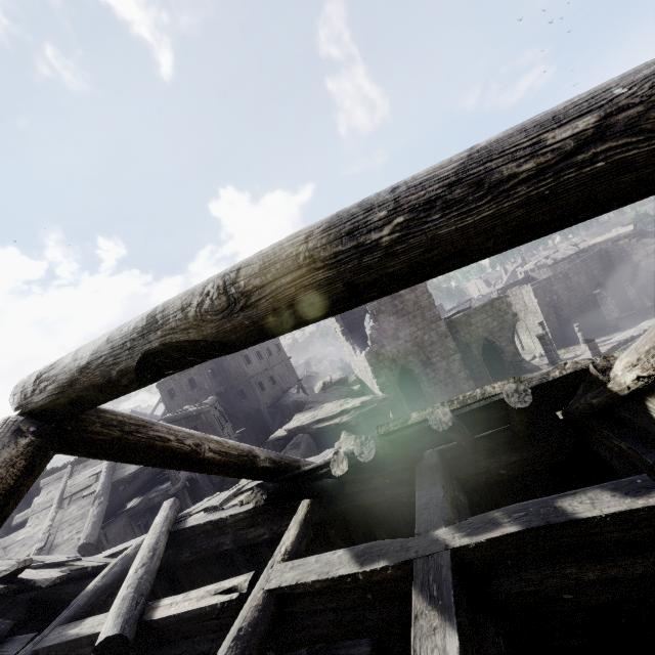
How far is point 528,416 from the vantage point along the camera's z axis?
389cm

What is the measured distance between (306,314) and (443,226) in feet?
2.37

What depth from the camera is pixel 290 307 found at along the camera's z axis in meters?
1.57

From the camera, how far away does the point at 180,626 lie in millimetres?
4461

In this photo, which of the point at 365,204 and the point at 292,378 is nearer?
the point at 365,204

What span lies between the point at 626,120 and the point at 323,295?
3.93ft

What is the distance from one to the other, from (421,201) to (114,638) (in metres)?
6.09

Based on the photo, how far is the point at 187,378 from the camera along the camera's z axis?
1070 inches

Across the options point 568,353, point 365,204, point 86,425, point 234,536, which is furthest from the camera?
point 568,353

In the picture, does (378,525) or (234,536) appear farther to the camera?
(234,536)

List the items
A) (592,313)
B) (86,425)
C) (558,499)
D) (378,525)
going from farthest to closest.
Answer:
1. (592,313)
2. (378,525)
3. (558,499)
4. (86,425)

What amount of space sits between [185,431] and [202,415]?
16.0m

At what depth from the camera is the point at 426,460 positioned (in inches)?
217

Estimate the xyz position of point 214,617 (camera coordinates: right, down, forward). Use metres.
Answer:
(-1.48, 3.81, 4.30)

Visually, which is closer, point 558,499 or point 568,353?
point 558,499

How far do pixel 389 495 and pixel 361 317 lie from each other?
2168 cm

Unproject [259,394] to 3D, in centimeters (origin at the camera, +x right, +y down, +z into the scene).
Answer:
(-595, 586, 2861)

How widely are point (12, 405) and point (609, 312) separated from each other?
39.1m

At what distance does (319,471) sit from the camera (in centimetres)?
482

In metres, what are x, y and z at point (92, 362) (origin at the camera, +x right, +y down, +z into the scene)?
(-1.47, 0.22, 2.06)

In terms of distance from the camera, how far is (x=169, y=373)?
2184 millimetres

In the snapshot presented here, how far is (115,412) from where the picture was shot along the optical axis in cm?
299

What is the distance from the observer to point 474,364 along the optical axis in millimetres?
23391
